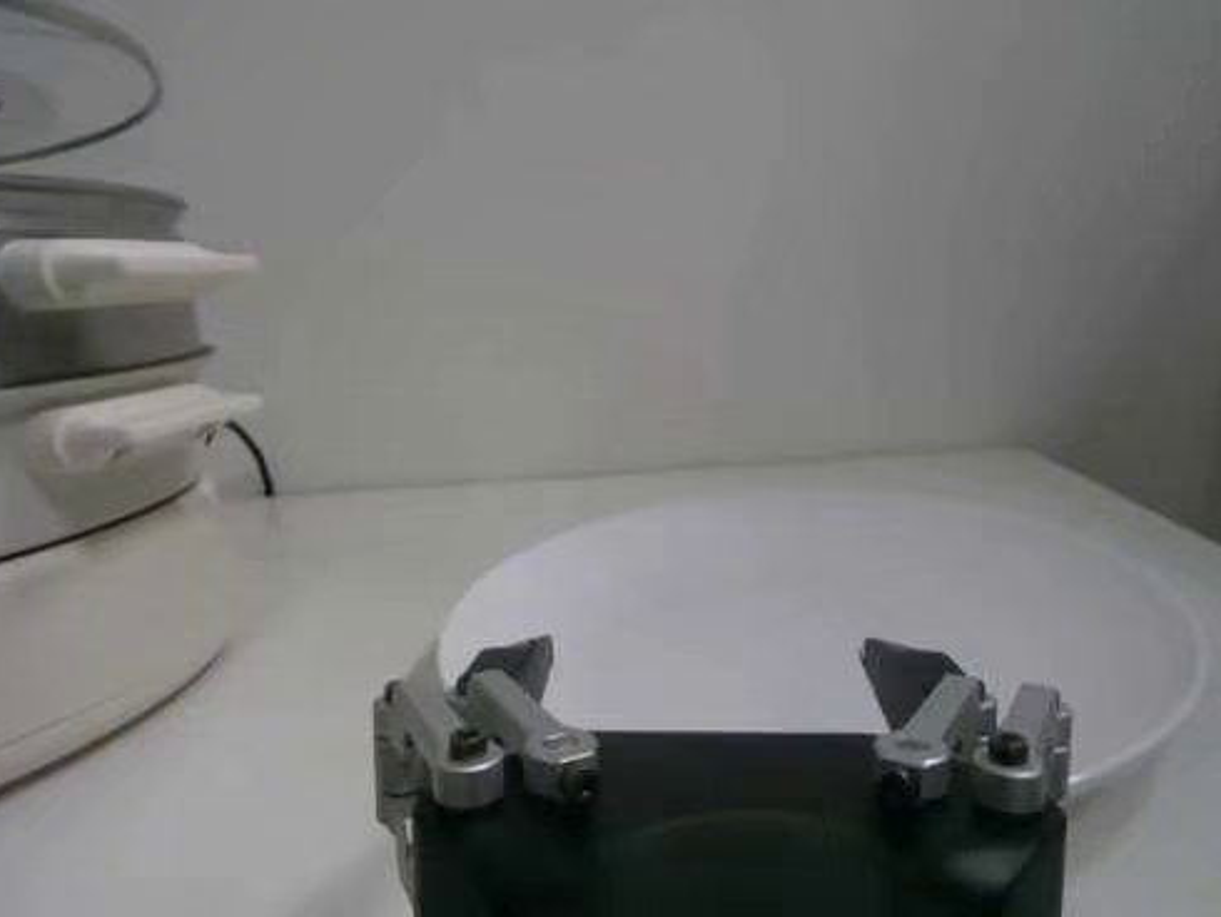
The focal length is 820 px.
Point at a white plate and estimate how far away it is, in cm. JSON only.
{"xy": [708, 604], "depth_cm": 42.4}
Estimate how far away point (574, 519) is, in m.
0.602
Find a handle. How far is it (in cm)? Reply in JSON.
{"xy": [56, 272], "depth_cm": 27.4}
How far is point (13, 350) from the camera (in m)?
0.280
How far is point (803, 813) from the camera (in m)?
0.138
